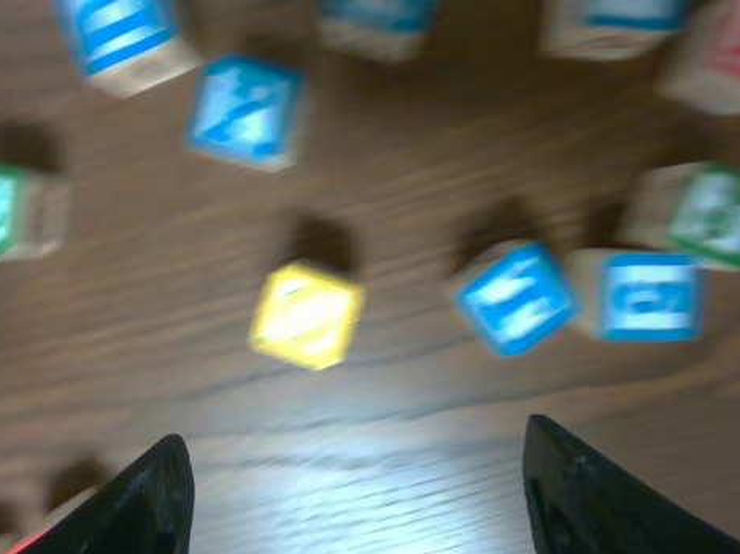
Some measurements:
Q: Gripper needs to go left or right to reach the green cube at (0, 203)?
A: left
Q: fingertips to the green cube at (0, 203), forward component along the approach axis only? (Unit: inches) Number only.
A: 4
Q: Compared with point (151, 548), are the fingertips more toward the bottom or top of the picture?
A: top
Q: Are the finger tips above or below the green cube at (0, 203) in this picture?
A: below
